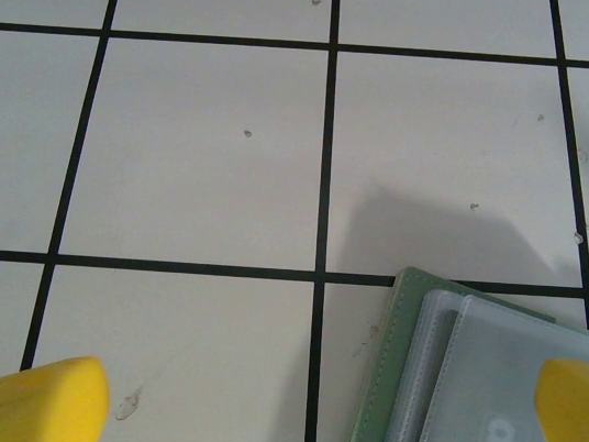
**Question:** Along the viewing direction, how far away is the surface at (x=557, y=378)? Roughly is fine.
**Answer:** 0.08 meters

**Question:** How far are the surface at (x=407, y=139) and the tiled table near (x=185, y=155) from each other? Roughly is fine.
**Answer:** 0.09 meters

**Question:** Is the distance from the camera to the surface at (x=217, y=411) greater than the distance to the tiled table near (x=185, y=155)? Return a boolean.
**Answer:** false

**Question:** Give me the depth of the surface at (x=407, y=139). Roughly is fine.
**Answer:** 0.17 meters

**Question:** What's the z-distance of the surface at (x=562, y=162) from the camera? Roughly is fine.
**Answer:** 0.17 meters

